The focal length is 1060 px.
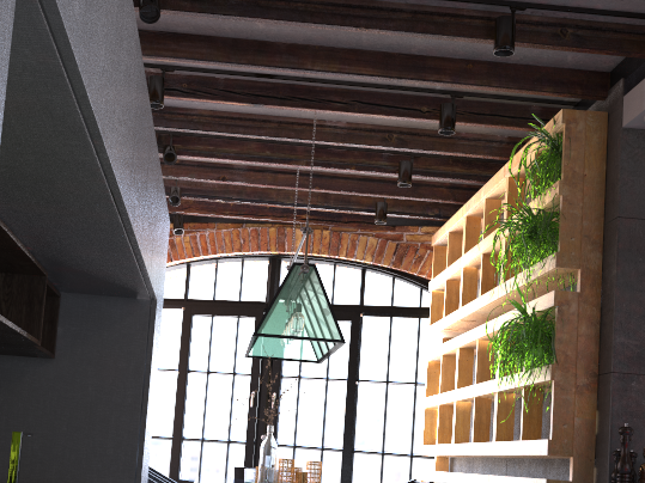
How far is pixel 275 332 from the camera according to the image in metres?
5.19

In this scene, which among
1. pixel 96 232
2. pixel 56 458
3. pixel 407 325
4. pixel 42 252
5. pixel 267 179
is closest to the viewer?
pixel 96 232

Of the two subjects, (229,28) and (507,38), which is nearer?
(507,38)

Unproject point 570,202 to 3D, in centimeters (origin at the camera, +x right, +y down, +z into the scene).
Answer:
(110, -17, 482)

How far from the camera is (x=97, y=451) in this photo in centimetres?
375

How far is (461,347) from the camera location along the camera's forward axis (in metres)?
6.51

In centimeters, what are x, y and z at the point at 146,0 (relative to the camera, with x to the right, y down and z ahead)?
(-68, -92, 412)

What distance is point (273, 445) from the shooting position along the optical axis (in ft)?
17.1

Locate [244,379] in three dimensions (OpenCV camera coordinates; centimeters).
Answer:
(-330, 586, 4468)

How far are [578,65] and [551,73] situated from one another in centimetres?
12

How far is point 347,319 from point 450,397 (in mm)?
1528

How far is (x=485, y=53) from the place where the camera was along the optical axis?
485cm

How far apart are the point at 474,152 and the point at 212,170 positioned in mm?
1771

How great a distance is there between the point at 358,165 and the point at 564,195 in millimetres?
1802

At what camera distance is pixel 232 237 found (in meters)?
8.08

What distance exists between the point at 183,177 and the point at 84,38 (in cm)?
521

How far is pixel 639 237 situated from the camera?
4658 mm

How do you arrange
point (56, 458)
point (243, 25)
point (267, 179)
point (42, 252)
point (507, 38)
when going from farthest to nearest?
point (267, 179)
point (243, 25)
point (507, 38)
point (56, 458)
point (42, 252)

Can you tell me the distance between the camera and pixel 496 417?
552cm

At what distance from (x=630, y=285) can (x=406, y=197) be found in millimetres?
2493

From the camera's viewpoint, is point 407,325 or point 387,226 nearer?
point 387,226

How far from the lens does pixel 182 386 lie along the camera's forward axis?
26.4 feet
